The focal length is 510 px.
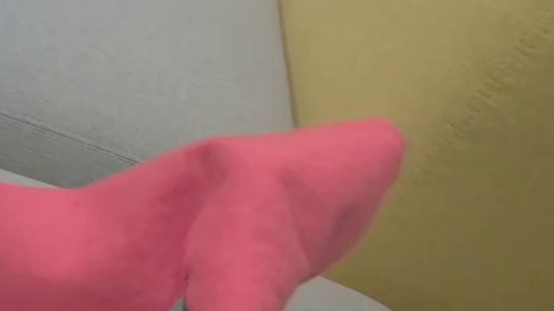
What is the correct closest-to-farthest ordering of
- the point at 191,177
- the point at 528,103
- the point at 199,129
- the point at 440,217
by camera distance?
the point at 191,177, the point at 528,103, the point at 440,217, the point at 199,129

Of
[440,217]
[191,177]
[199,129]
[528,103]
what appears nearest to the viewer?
[191,177]

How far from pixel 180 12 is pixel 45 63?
10.94 inches

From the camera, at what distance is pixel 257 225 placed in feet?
0.30

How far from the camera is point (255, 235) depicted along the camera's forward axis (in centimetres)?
9.2

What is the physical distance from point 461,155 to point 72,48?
375 mm

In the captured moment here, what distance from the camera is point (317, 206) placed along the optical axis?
10.3 cm

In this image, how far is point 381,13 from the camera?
622mm

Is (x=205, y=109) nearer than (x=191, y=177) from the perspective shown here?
No

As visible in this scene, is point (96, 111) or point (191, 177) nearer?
point (191, 177)

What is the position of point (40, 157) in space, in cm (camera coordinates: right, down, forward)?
(-20.6, 0.0, 43.6)

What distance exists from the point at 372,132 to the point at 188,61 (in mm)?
517

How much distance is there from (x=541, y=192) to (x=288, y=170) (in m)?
0.39

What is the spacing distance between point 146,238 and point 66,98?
0.39m

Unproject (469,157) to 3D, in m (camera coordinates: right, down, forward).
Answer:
(0.151, 0.004, 0.430)

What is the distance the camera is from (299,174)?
10.3 centimetres

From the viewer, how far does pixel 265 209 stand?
0.310 feet

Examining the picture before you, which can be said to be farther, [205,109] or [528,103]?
[205,109]

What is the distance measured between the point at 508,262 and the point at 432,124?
0.14m

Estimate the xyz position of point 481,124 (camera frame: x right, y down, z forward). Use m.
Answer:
(0.154, -0.021, 0.422)

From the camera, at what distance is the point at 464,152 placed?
43.1 cm

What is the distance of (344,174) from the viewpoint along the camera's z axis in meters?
0.11

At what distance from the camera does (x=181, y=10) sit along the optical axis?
0.74 metres
